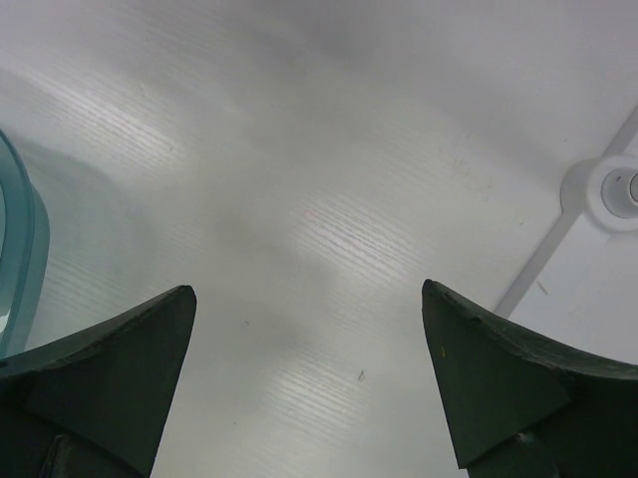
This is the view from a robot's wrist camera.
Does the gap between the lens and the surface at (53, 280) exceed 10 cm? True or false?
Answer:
True
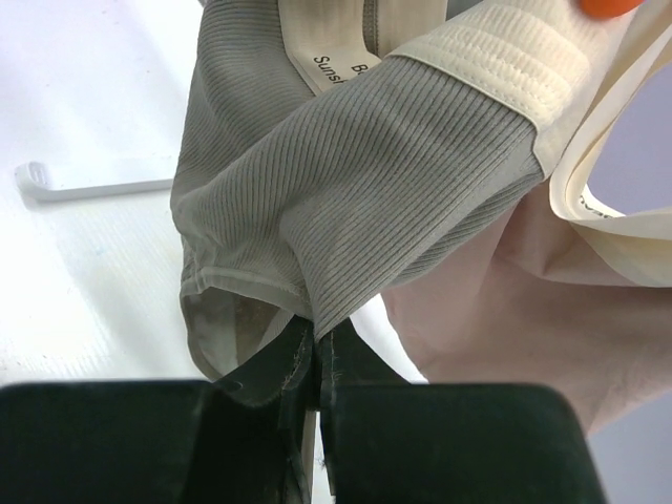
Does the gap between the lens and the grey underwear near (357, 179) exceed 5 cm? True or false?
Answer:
True
